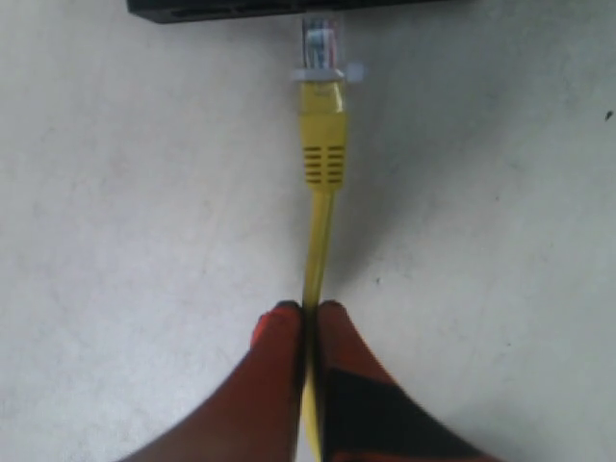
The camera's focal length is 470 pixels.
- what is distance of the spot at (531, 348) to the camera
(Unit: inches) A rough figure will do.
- Estimated at 6 in.
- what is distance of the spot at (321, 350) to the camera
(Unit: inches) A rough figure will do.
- Estimated at 4 in.
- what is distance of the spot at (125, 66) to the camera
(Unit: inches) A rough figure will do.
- Estimated at 5 in.
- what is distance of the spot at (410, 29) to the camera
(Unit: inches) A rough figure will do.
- Estimated at 5 in.
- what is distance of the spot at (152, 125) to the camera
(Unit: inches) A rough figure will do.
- Estimated at 5 in.
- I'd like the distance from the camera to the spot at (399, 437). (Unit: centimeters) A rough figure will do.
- Depth: 6 cm.
